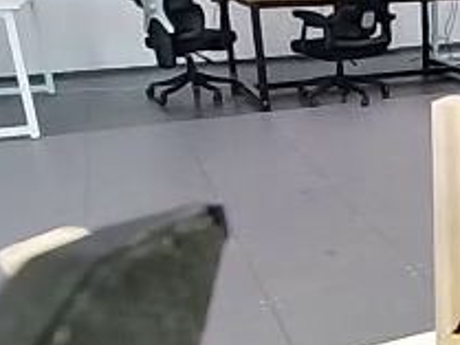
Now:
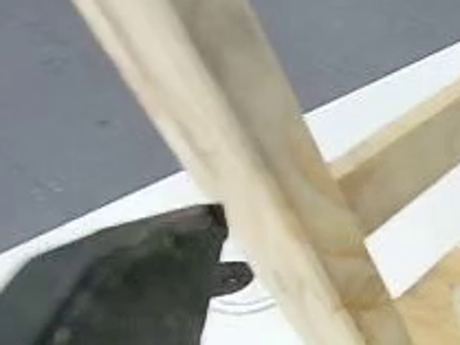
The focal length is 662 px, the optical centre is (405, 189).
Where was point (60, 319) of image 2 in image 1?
on the gripper
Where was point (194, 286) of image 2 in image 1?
on the gripper
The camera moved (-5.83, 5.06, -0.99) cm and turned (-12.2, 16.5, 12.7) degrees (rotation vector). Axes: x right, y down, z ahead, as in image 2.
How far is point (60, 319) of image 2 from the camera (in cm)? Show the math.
In image 1: it moves with the camera, so can't triangulate
Depth ~ 6.2 cm
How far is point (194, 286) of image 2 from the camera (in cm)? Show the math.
In image 1: it moves with the camera, so can't triangulate
Depth ~ 9.2 cm
